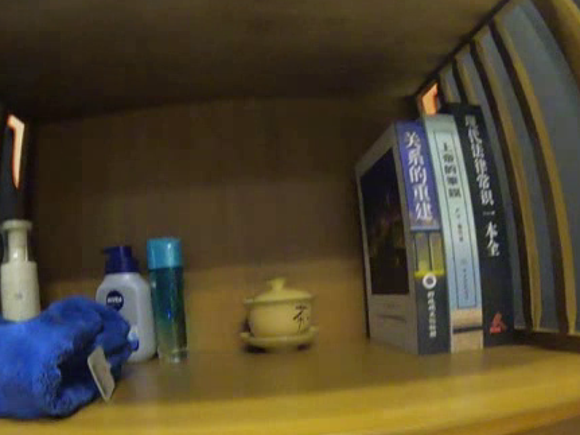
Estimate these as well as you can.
The 3D distance between the surface at x=296, y=346 and the surface at x=448, y=313 comes to 173 mm.
The estimated depth of the surface at x=166, y=84 from the camera is 529 mm.
The surface at x=401, y=88 lies at roughly 588 mm from the camera.
Along the camera's viewing axis, the surface at x=448, y=313 is 369 mm out.
